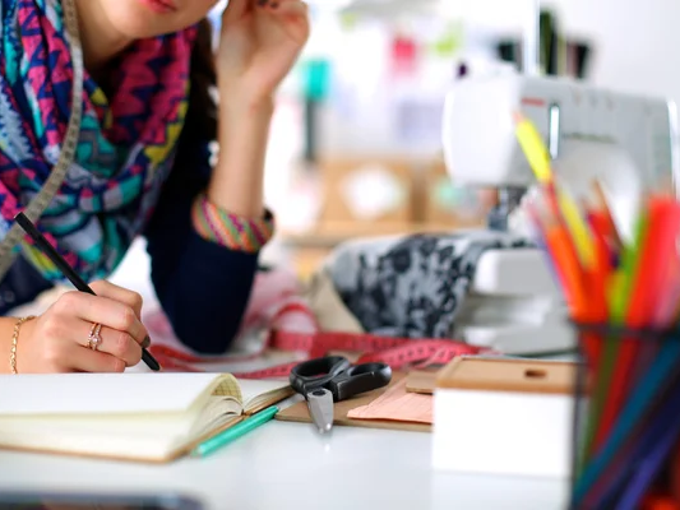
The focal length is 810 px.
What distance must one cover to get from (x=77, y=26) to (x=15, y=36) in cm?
7

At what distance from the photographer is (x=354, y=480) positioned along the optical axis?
0.52m

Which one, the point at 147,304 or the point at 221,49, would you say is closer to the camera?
the point at 221,49

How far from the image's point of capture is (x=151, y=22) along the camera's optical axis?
96 centimetres

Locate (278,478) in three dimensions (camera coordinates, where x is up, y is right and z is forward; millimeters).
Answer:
(-144, -39, 522)

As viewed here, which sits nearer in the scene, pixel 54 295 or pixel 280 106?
pixel 54 295

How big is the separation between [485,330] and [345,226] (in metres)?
2.37

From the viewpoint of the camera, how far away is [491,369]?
58 centimetres

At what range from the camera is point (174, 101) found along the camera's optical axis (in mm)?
1152

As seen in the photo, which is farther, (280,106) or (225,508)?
(280,106)

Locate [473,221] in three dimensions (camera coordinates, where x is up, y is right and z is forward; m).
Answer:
(0.14, 0.54, 3.28)

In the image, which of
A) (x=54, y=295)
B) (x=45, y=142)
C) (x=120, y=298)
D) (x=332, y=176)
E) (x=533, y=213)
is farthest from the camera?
(x=332, y=176)

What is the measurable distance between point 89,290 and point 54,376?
0.13m

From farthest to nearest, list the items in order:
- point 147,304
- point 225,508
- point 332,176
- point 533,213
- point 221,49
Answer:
point 332,176, point 147,304, point 221,49, point 225,508, point 533,213

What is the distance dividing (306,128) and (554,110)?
2698 mm

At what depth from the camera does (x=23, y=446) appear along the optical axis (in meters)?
0.56

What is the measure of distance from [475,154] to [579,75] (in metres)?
1.57

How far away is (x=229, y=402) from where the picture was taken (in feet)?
2.11

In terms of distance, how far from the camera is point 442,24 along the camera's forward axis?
365 cm

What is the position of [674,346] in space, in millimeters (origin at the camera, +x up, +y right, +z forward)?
(-39, 142, 347)

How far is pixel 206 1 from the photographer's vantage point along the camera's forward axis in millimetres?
968

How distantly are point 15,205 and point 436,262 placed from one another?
563 millimetres

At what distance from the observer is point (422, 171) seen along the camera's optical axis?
11.8 ft
